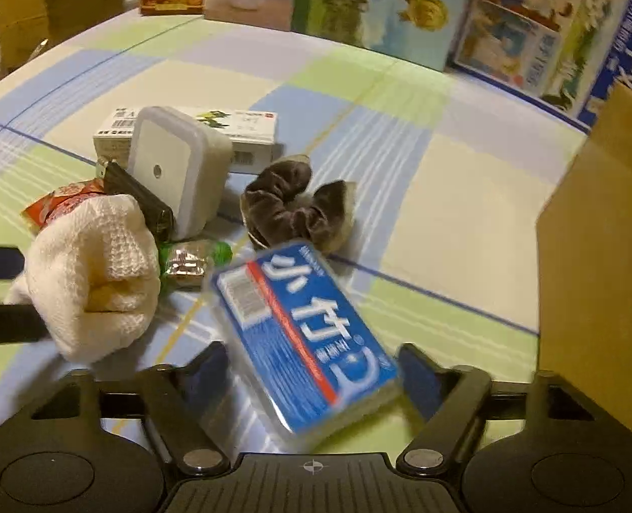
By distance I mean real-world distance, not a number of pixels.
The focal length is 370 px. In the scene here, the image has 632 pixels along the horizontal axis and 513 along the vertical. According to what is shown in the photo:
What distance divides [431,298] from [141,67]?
1.182 ft

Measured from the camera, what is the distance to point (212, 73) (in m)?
0.335

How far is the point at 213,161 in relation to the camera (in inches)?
7.14

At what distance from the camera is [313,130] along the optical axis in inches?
11.24

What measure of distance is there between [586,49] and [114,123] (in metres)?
0.507

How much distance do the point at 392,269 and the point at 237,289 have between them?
0.093 m

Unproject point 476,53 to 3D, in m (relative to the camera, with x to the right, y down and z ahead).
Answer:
(0.205, -0.259, 0.402)

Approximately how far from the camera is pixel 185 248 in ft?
0.606

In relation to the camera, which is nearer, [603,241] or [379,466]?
[379,466]

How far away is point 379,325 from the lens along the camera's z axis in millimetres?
186

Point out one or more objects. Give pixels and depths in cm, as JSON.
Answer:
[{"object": "cardboard box", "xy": [626, 264], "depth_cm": 12.1}, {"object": "blue-labelled plastic box", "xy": [304, 335], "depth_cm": 14.4}]

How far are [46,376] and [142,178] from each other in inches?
4.75

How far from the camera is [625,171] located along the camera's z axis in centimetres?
13.6

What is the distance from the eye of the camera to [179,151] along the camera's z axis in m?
0.181

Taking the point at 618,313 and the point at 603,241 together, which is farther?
the point at 603,241

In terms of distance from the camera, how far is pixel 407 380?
129mm

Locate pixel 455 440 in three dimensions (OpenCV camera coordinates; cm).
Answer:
(2.7, 3.5, 6.2)

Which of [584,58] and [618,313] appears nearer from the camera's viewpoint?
[618,313]
